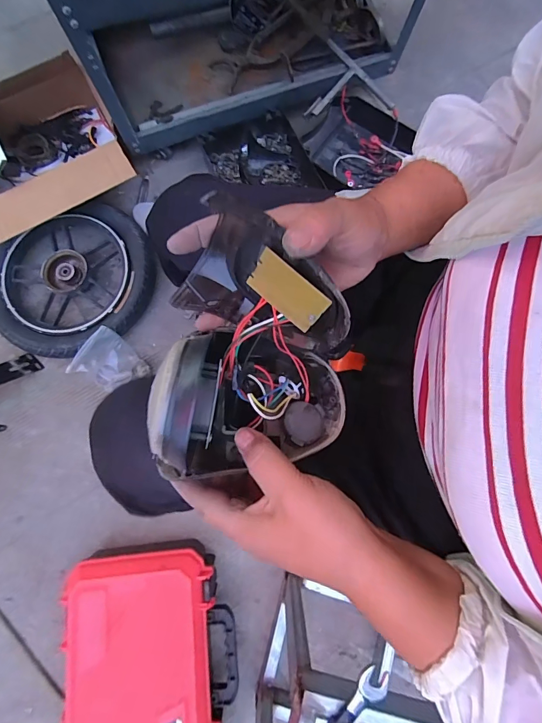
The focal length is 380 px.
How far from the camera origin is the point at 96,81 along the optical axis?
1.932 feet

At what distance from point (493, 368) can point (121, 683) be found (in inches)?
31.90

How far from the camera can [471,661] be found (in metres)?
0.25

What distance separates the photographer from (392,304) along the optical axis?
1.202ft

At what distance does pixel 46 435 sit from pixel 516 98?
945 millimetres

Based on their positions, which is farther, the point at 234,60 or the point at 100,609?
the point at 234,60

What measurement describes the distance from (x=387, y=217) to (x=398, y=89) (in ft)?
3.00

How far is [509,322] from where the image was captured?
0.20m

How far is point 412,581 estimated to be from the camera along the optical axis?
0.844 ft

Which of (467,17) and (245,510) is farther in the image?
(467,17)

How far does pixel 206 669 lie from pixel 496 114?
916mm

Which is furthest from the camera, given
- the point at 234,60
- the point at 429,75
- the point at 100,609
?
the point at 429,75

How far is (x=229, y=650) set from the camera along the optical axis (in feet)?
2.54

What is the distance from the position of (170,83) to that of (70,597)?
3.525 feet

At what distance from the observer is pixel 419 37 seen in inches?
34.42

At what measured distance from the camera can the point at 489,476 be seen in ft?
0.67

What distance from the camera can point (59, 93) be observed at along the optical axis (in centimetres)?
77.5

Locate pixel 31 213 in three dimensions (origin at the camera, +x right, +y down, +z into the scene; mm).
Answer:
(-471, -302, 699)

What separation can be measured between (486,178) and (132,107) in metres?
0.84

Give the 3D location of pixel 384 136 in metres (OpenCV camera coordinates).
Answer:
(0.288, -0.582, 0.873)

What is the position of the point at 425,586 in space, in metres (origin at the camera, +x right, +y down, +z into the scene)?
(0.096, 0.133, 0.261)

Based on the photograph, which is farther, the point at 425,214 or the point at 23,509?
the point at 23,509

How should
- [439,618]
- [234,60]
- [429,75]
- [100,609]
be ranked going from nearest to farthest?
[439,618]
[100,609]
[234,60]
[429,75]
